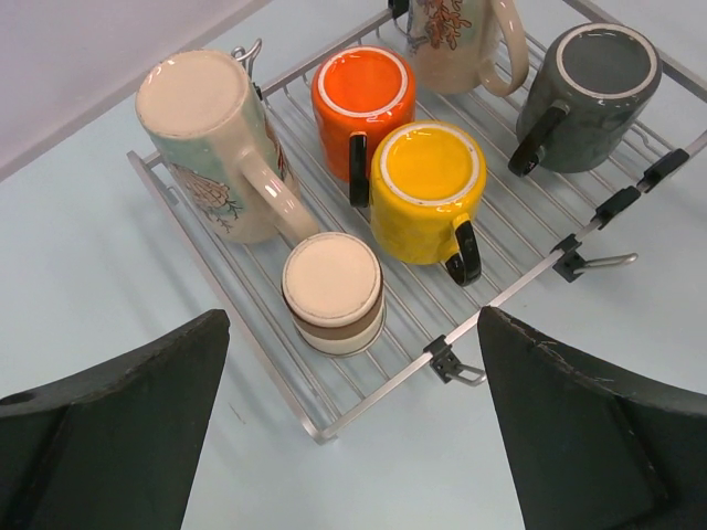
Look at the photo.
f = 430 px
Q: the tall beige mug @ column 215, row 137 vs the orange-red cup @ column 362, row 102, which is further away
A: I think the orange-red cup.
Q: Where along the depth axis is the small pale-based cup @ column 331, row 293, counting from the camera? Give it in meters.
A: Somewhere near 0.276m.
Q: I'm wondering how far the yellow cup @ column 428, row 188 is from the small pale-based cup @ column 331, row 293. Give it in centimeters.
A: Straight line: 10.0cm.
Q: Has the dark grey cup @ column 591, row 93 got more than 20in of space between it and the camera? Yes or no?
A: No.
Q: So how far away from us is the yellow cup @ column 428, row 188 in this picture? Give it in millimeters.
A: Roughly 300mm from the viewpoint.
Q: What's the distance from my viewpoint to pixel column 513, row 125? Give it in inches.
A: Somewhere near 17.9in.
